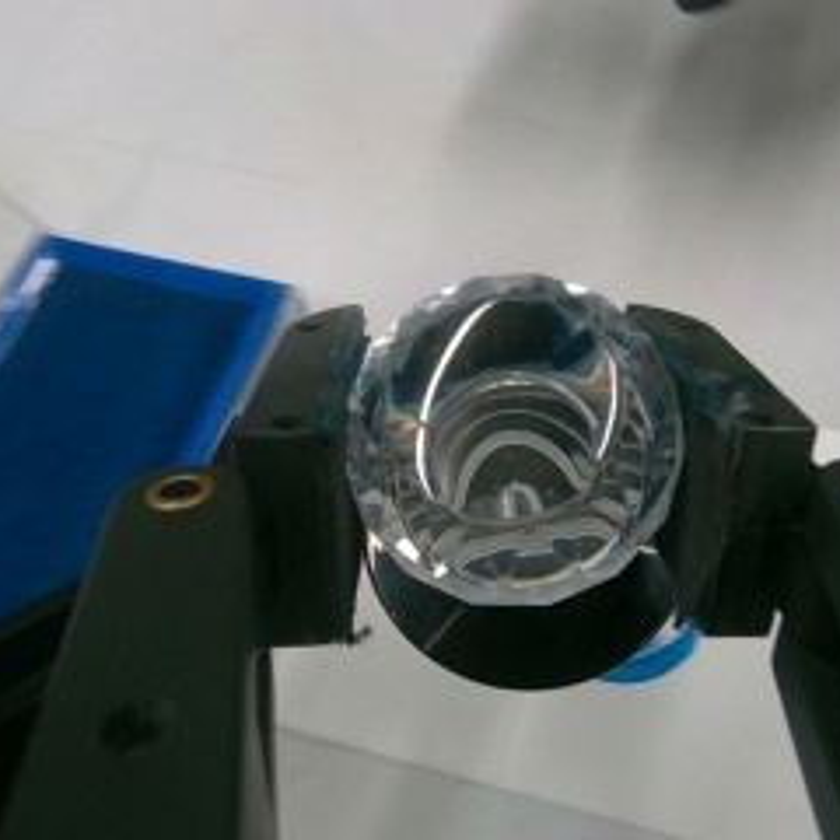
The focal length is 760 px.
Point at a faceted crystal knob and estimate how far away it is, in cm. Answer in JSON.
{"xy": [512, 428], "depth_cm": 10.0}
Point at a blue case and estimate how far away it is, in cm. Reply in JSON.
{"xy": [103, 376], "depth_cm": 20.8}
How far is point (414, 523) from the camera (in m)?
0.092
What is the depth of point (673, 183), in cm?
24.1
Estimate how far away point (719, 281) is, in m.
0.223
